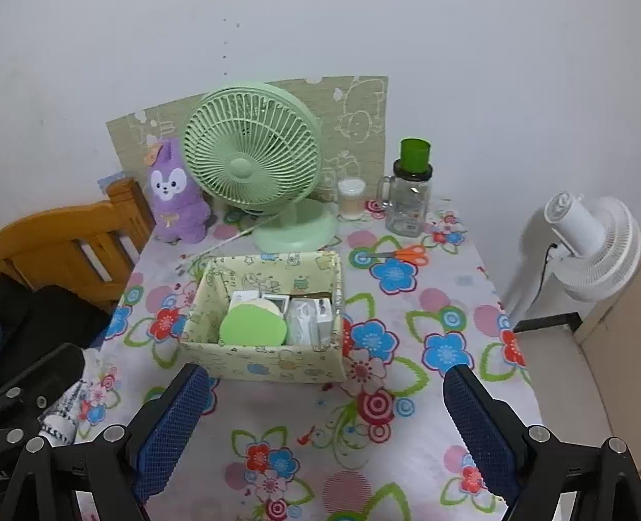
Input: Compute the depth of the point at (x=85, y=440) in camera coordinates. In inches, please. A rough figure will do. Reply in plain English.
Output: From the viewpoint of this photo, the point at (x=85, y=440) is 13in away.
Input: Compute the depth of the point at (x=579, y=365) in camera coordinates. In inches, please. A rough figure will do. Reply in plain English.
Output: From the viewpoint of this photo, the point at (x=579, y=365) is 41in away.
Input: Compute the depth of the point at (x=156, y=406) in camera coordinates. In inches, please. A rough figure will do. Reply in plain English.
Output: From the viewpoint of this photo, the point at (x=156, y=406) is 3in away.
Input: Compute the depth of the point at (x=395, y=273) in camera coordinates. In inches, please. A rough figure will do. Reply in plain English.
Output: From the viewpoint of this photo, the point at (x=395, y=273) is 21in away.
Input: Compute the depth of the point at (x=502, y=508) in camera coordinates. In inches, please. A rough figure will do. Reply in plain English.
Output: From the viewpoint of this photo, the point at (x=502, y=508) is 10in away.
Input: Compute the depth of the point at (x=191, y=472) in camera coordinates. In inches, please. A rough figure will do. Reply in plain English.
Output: From the viewpoint of this photo, the point at (x=191, y=472) is 12in away.
